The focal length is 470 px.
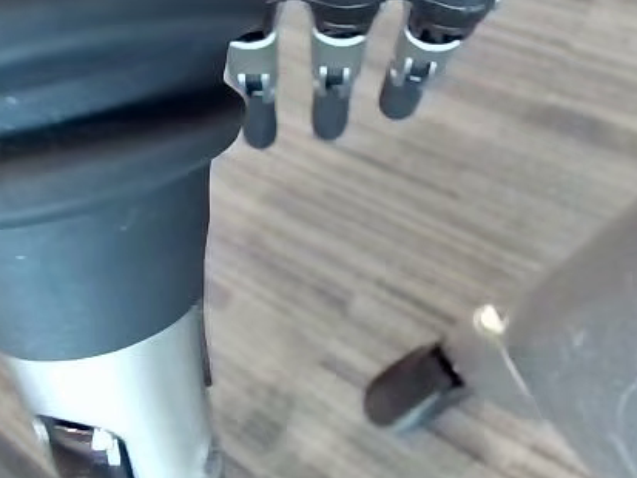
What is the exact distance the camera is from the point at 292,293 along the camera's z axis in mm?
580

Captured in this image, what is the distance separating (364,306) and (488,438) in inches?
7.20

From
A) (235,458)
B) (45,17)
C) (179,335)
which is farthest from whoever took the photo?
(235,458)

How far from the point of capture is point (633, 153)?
54.4 cm

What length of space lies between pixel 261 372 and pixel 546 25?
1.838 feet

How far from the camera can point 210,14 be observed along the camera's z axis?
0.056 metres

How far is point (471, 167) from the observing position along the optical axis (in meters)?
0.575

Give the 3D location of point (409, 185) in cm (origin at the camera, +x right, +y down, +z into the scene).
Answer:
(11.1, -6.7, 58.5)

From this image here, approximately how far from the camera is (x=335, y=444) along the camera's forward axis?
533 mm

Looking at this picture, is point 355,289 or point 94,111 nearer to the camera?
point 94,111

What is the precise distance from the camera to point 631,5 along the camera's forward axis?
1.915 feet

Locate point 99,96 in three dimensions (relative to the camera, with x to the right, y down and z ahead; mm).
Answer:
(-25, -16, 51)

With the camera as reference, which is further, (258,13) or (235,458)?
(235,458)

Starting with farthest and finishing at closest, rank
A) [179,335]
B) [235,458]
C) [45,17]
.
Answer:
[235,458] → [179,335] → [45,17]

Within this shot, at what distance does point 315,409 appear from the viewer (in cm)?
54.4

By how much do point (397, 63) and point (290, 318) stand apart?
0.448m

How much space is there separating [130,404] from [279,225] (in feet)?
1.649

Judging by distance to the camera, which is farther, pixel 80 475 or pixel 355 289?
pixel 355 289

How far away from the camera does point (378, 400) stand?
517 millimetres

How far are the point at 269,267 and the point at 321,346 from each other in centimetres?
11.7

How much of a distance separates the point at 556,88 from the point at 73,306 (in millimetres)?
634

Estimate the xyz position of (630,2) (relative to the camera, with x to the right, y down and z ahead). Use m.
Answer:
(0.377, -0.289, 0.585)

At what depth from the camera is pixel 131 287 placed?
0.066 metres
